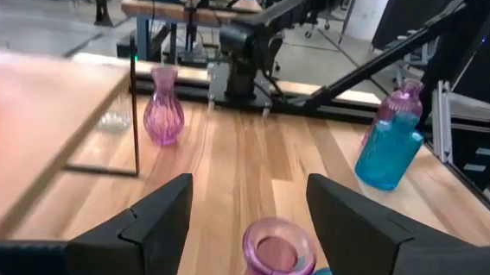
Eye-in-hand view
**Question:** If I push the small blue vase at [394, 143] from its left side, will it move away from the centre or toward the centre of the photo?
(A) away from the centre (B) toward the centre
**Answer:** (A) away from the centre

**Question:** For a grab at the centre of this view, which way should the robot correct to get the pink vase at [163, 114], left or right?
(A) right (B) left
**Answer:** (B) left

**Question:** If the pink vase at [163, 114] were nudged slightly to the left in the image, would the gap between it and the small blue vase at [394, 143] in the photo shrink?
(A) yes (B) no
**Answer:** (B) no

